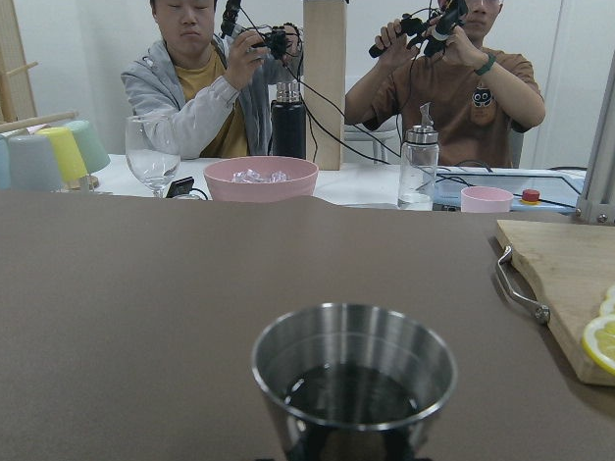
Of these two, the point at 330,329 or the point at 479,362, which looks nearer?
the point at 330,329

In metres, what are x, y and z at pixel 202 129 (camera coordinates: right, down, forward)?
(-0.301, -0.288, 1.312)

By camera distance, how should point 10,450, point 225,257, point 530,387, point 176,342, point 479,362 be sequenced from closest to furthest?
point 10,450
point 530,387
point 479,362
point 176,342
point 225,257

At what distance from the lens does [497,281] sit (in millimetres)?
386

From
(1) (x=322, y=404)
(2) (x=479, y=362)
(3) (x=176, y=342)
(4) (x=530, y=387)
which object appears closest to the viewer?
(1) (x=322, y=404)

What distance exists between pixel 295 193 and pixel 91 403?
0.507m

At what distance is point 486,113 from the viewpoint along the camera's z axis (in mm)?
1380

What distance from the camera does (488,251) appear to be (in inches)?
17.49

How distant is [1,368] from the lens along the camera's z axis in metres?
0.280

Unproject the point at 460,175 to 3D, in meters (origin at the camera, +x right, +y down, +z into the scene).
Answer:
(0.337, -0.122, 1.005)

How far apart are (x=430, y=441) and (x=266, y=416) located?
0.280 ft

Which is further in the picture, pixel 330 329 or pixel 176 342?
pixel 176 342

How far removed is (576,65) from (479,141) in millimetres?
1157

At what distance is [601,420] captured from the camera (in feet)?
0.787

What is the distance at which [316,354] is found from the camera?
12.8 cm

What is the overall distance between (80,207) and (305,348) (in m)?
0.526

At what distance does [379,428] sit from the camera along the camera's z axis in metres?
0.088

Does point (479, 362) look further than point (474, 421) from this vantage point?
Yes

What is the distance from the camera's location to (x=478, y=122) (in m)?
1.400

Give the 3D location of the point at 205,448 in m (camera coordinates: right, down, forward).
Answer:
(-0.050, 0.108, 0.224)

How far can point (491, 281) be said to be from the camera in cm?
38.6

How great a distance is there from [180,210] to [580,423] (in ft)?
1.488

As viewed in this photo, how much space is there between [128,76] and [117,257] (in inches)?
42.77
